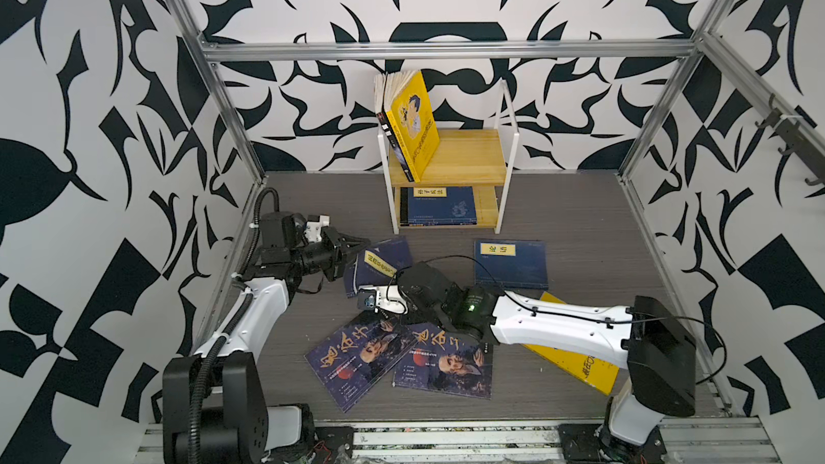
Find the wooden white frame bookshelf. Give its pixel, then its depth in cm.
(465, 181), 94.2 cm
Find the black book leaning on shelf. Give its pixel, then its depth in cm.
(383, 116), 78.4 cm
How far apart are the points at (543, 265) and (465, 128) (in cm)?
46.7
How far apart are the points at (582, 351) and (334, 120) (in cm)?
91.4
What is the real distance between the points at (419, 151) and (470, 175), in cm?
13.7
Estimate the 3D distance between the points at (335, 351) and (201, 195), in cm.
52.4
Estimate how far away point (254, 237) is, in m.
0.678
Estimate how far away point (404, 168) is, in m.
0.893
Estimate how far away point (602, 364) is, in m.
0.848
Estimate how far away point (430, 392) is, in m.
0.819
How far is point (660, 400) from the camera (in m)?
0.464
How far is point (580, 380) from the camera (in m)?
0.837
